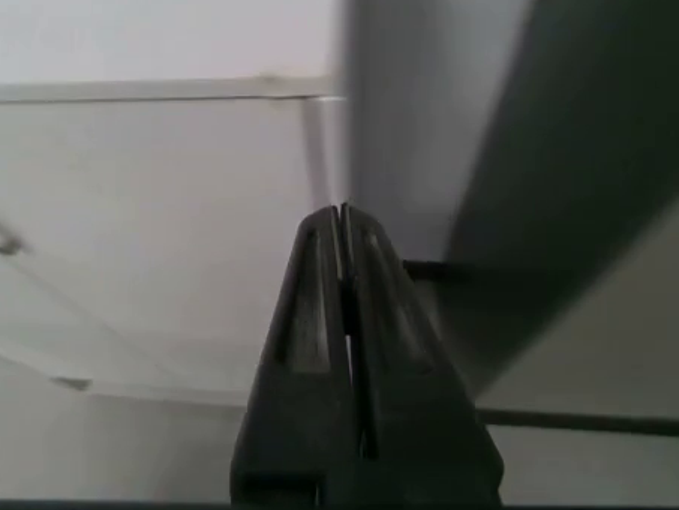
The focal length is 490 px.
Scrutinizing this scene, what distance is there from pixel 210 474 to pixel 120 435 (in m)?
0.203

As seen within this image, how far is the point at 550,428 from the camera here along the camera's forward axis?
98.4 cm

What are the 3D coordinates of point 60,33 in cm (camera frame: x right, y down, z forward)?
(-16.7, -13.3, 27.9)

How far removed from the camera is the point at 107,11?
0.943 feet

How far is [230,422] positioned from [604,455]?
0.715 meters

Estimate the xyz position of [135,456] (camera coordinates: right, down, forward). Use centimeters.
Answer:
(-40.7, 40.1, 94.9)

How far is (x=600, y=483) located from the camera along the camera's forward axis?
950 mm

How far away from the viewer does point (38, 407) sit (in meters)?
0.989

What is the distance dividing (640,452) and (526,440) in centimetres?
20.7

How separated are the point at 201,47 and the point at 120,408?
3.000ft

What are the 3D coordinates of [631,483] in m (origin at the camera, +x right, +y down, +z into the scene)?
(0.537, 0.422, 0.946)

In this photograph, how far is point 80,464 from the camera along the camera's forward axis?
94.6 centimetres

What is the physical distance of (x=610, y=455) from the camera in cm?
95.5

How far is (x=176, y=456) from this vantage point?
94.8cm

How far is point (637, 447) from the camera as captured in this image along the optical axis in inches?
38.33

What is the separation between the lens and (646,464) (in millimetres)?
958
